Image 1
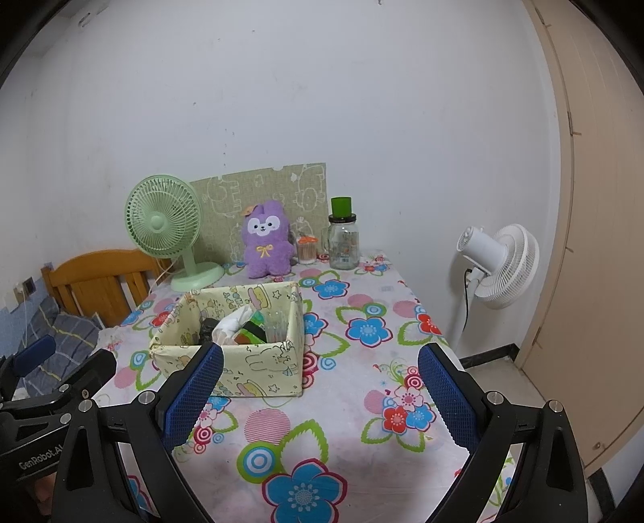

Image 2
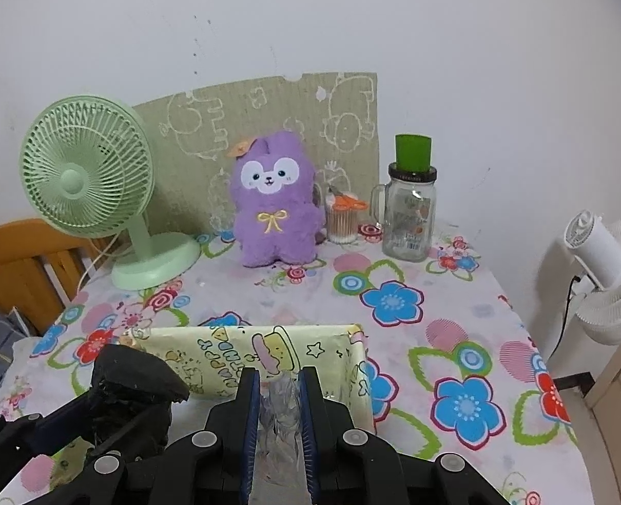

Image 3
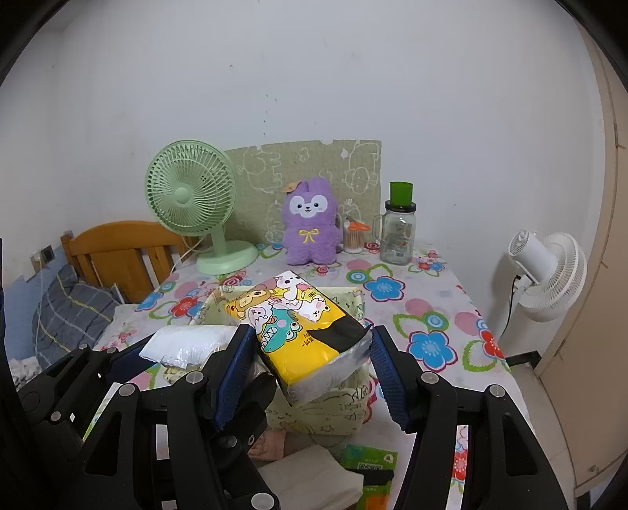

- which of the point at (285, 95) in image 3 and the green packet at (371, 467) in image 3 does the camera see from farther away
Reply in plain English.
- I'd go with the point at (285, 95) in image 3.
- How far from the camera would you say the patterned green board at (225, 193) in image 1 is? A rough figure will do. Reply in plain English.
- Roughly 69 centimetres.
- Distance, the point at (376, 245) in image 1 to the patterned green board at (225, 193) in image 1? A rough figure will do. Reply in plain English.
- approx 50 centimetres
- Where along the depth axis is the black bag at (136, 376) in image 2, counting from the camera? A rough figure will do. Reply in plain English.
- I'd say 13 centimetres.
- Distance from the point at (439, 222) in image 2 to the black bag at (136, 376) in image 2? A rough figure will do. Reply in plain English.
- Around 59 centimetres.
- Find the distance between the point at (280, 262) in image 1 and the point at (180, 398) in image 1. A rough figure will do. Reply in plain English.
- It comes to 58 centimetres.
